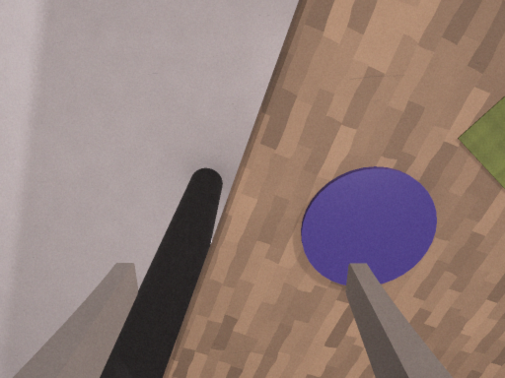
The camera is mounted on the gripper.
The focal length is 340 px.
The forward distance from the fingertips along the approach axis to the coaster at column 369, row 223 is 10.4 cm.
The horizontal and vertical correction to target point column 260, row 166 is 0.8 cm to the right and 0.5 cm up.
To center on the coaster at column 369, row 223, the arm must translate right.
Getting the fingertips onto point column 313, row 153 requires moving 4.0 cm to the right, 1.3 cm up and 10.7 cm forward.
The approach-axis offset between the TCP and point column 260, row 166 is 10.6 cm.
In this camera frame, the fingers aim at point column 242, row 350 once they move down.
